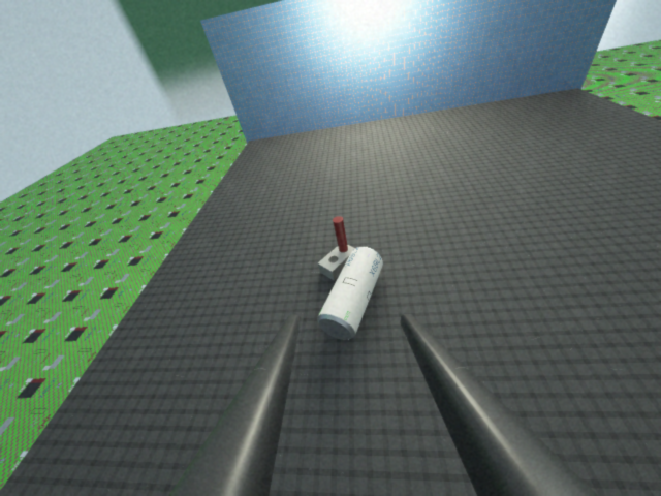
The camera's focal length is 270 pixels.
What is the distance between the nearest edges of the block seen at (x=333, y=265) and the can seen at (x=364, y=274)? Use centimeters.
Approximately 0.7 cm
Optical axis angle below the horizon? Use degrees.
Approximately 42 deg
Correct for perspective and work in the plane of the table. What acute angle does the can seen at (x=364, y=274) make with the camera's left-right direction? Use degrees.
Approximately 66 deg
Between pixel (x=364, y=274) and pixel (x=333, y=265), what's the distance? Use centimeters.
Approximately 7.5 cm
